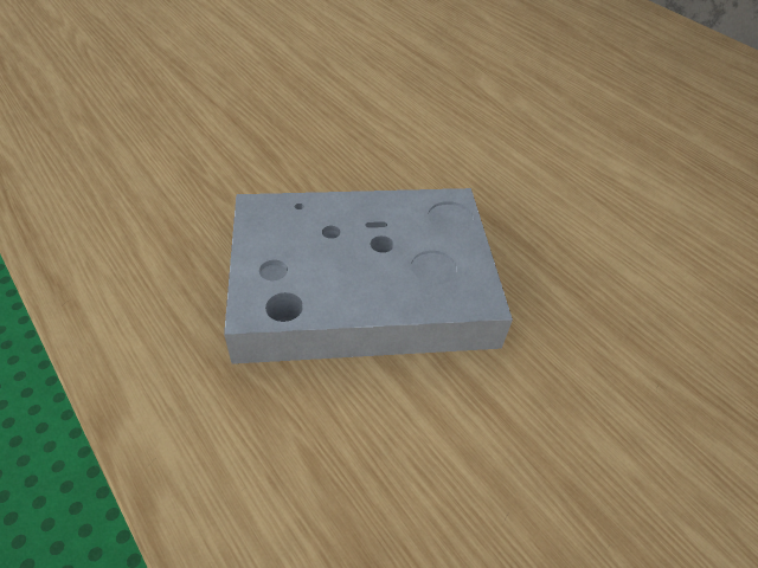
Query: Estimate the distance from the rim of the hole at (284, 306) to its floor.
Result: 31 mm
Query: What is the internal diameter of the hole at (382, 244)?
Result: 19 mm
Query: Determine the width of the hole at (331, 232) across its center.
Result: 15 mm
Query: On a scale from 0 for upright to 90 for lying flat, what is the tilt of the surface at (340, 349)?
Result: 0°
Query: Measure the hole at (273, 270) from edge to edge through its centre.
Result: 22 mm
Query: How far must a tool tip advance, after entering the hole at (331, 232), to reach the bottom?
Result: 10 mm
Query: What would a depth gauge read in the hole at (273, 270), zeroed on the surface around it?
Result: 6 mm
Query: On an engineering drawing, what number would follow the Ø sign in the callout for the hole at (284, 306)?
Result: 27 mm
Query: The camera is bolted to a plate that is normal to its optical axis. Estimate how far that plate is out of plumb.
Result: 49°
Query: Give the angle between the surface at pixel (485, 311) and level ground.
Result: 0°
